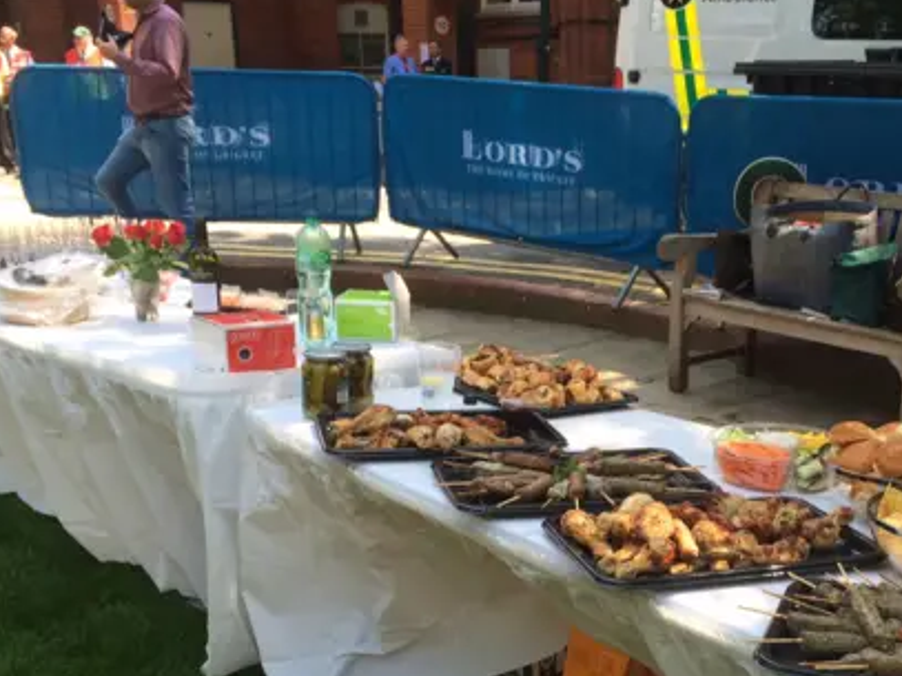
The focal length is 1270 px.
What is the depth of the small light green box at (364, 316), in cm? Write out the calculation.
Edge pixels: (335, 316), (394, 316)
Actual size ≈ 17.7 cm
Size in the image = 394 - 335 = 59 px
Depth = focal length * actual size / size in the image = 1270 * 17.7 / 59 = 381.0 cm
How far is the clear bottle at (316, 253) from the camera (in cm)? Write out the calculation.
Edge pixels: (307, 217), (307, 288)
Actual size ≈ 20.9 cm
Size in the image = 288 - 217 = 71 px
Depth = focal length * actual size / size in the image = 1270 * 20.9 / 71 = 373.8 cm
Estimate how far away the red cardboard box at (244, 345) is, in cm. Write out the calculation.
Edge pixels: (193, 340), (296, 335)
Actual size ≈ 28.5 cm
Size in the image = sqrt((296 - 193)^2 + (340 - 335)^2) = 103 px
Depth = focal length * actual size / size in the image = 1270 * 28.5 / 103 = 351.4 cm
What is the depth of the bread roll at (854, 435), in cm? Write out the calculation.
Edge pixels: (828, 439), (873, 428)
Actual size ≈ 10.0 cm
Size in the image = sqrt((873 - 828)^2 + (439 - 428)^2) = 46 px
Depth = focal length * actual size / size in the image = 1270 * 10.0 / 46 = 276.1 cm
